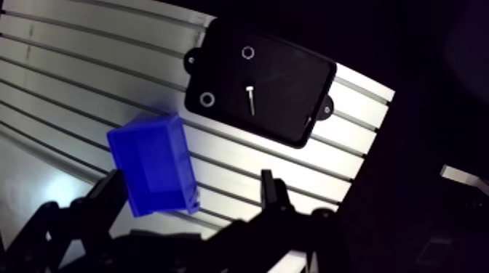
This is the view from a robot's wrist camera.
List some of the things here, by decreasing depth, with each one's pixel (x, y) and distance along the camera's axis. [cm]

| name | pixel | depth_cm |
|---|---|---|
| blue plastic bin | [153, 155] | 46.8 |
| black plastic tray | [273, 88] | 41.7 |
| silver metal bolt | [249, 89] | 40.3 |

